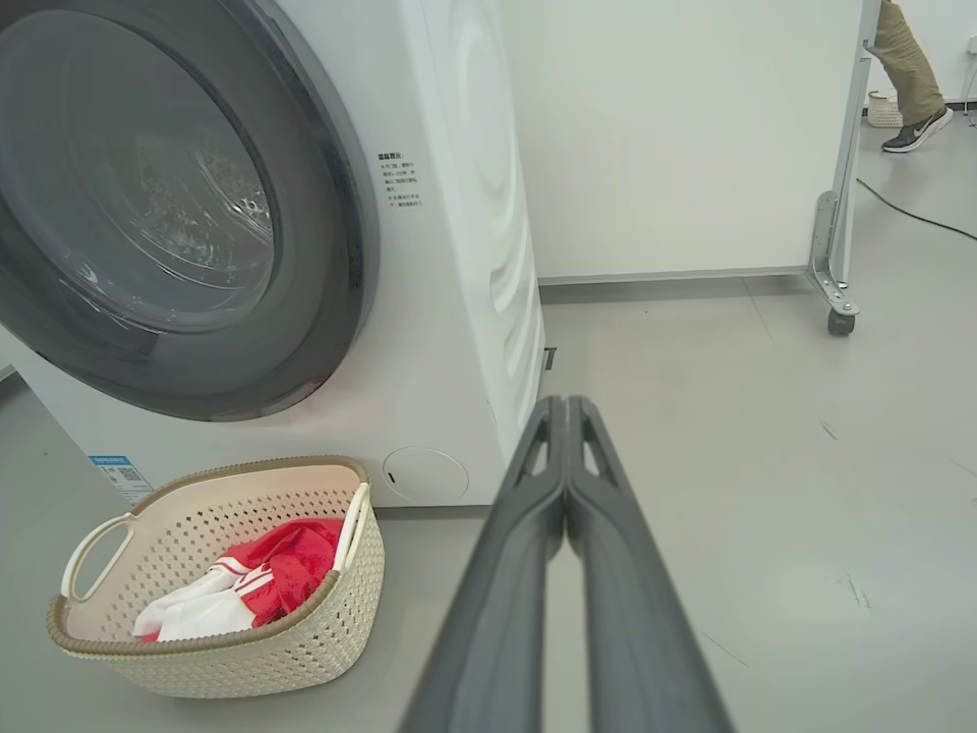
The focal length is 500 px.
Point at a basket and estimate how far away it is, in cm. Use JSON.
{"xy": [230, 656], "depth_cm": 46.1}
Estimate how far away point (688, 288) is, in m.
1.188
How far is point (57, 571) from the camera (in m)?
0.707
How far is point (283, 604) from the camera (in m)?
0.524
